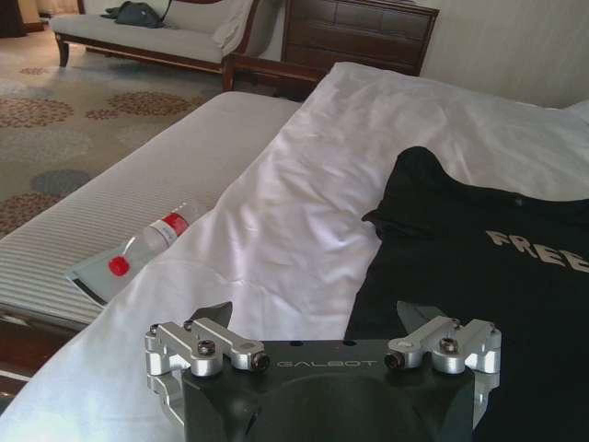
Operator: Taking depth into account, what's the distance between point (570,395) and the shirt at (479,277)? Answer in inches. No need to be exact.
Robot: 6 in
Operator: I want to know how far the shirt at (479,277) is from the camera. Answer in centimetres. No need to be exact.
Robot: 44 cm
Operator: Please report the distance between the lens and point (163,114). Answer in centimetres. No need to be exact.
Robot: 252 cm
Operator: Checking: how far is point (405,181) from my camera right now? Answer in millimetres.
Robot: 611 mm
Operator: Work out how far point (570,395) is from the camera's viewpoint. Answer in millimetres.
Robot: 331 mm
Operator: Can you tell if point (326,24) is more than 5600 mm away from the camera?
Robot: No
